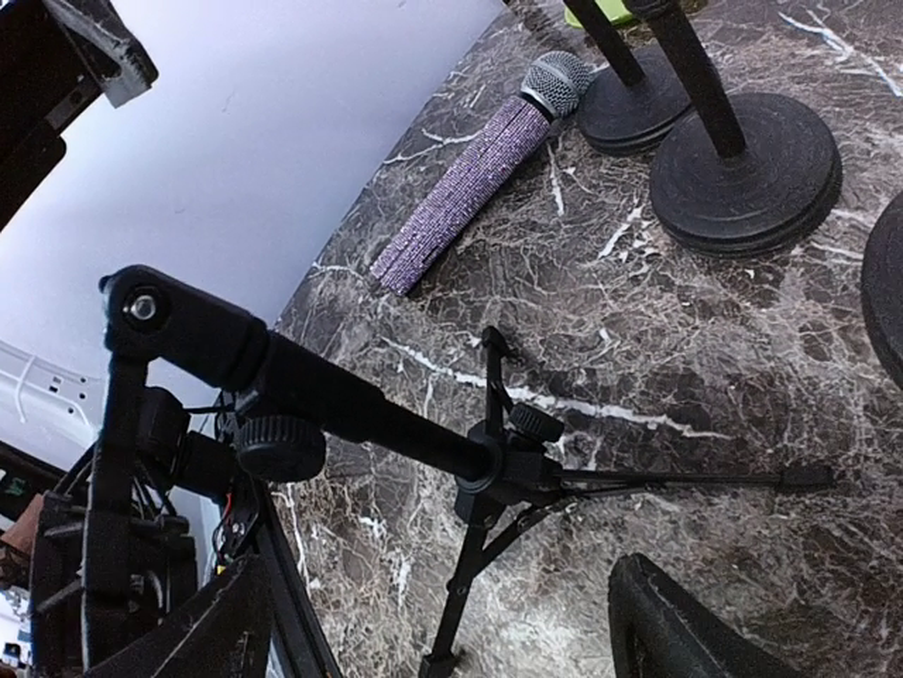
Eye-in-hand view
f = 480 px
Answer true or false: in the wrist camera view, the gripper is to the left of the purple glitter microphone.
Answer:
true
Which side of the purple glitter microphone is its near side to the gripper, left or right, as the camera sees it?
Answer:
left
